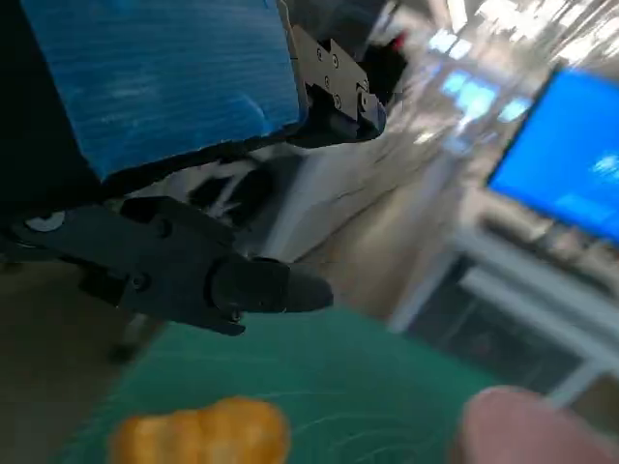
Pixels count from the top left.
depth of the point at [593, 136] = 0.914 m
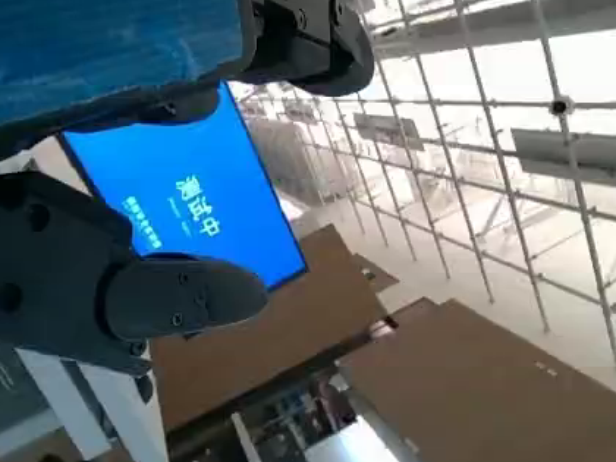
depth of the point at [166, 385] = 2.966 m
